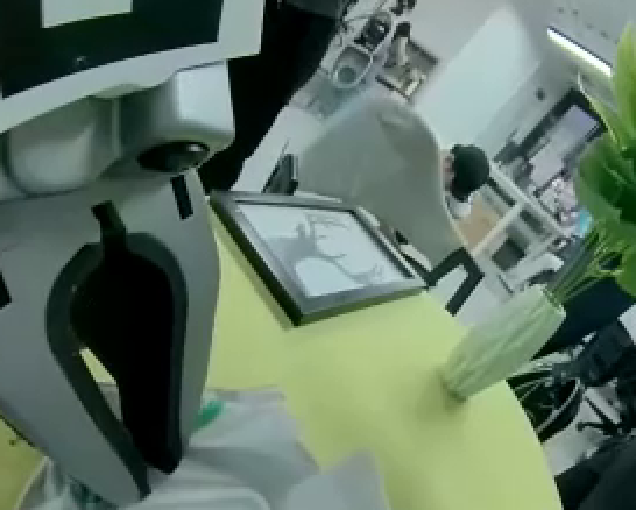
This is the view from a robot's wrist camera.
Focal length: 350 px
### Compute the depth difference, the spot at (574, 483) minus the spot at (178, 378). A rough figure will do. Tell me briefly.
593 millimeters behind.

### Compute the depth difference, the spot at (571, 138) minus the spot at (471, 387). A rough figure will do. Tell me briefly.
4212 millimeters behind.

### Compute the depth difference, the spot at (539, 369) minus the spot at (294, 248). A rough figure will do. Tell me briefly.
937 millimeters behind.

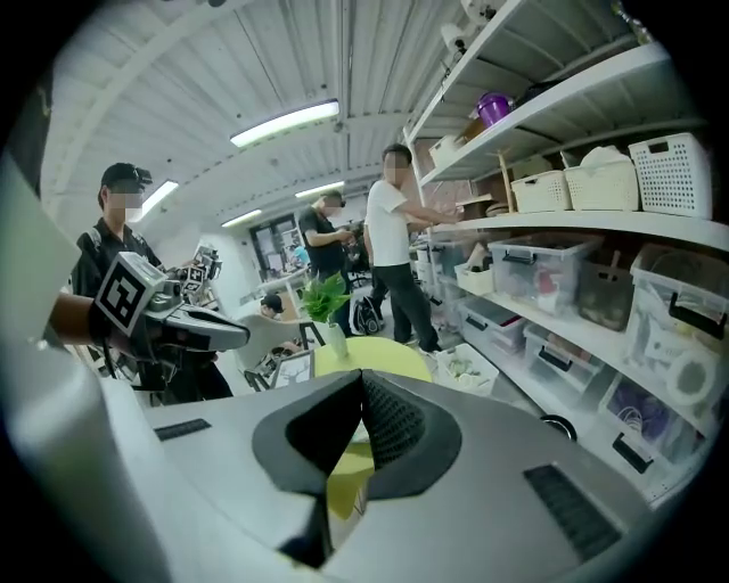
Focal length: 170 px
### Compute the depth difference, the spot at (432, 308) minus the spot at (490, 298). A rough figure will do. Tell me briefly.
541 millimeters behind.

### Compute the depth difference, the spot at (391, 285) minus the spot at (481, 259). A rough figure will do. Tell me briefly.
274 millimeters behind.

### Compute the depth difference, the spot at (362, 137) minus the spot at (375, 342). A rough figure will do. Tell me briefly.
1922 millimeters behind.

